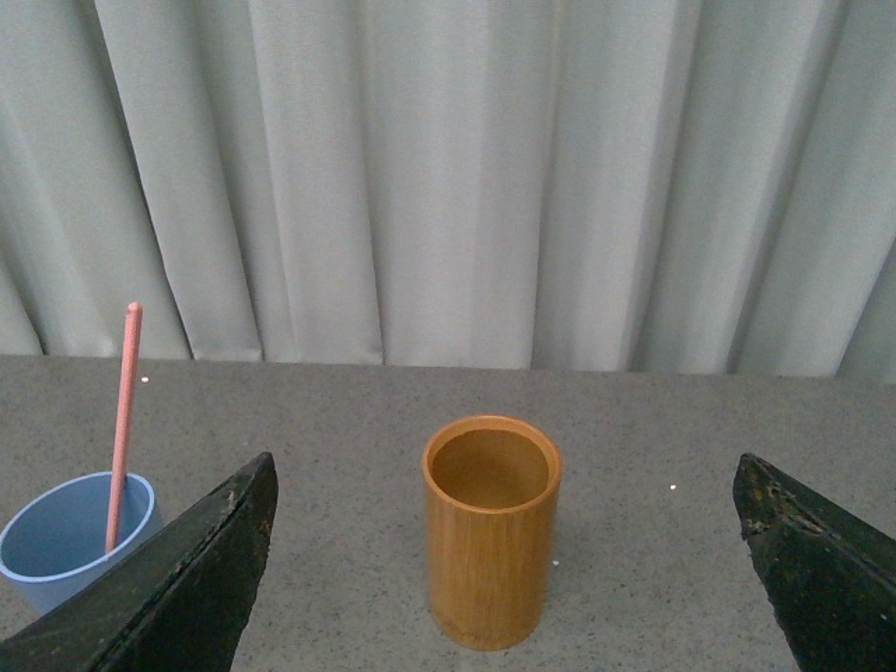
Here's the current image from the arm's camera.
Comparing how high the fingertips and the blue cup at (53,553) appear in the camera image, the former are higher.
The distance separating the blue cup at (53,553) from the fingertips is 14.0 in.
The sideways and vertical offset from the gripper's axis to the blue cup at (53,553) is 9.8 in left and 8.2 in down.
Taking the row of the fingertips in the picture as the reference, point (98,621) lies below it.
